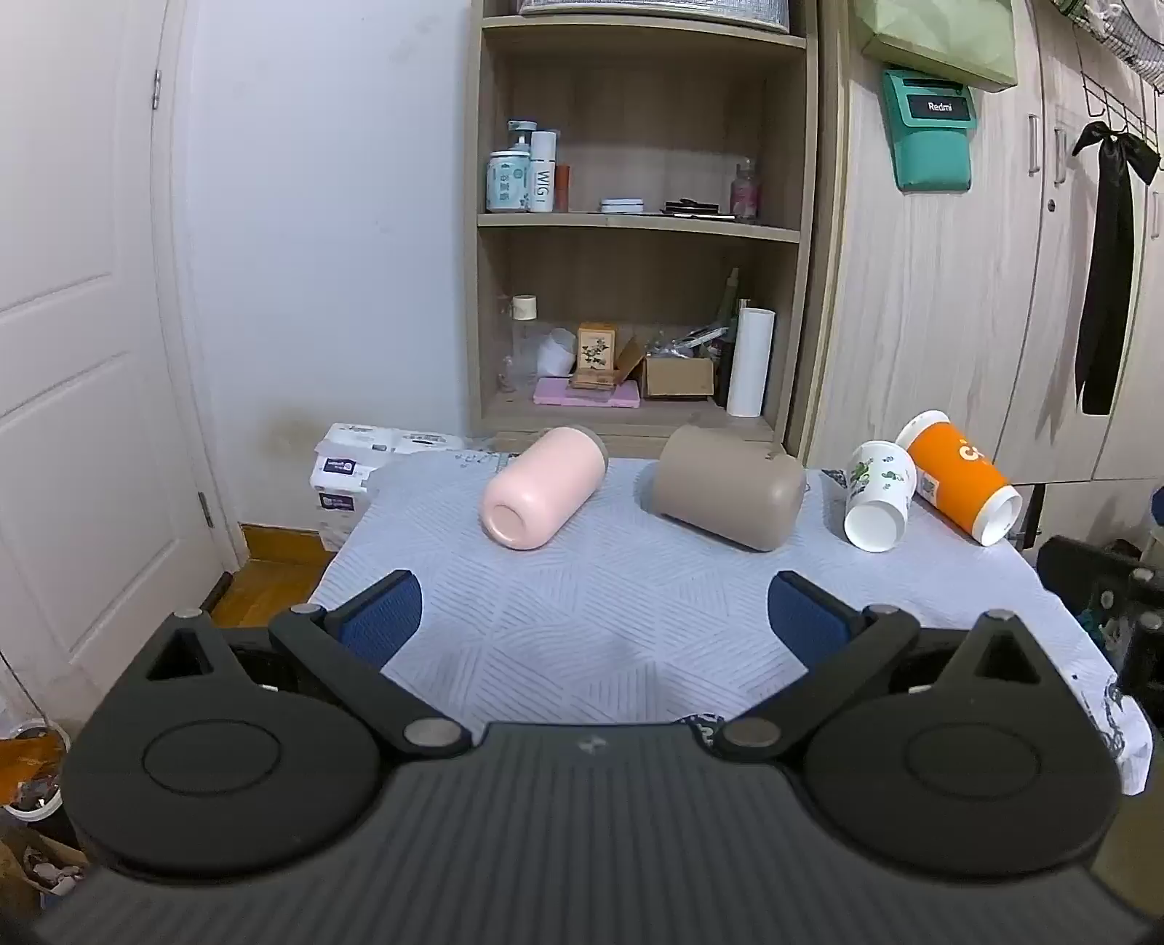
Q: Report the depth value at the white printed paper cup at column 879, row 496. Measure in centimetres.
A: around 38.2 cm
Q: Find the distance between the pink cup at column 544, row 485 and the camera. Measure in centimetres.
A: around 38.0 cm
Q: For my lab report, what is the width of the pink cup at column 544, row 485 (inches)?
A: around 2.4 in
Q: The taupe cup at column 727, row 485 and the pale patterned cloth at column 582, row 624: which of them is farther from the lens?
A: the taupe cup
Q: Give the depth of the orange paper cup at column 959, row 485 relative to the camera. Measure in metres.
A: around 0.417 m
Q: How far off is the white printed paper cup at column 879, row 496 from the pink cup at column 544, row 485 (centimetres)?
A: around 25.9 cm
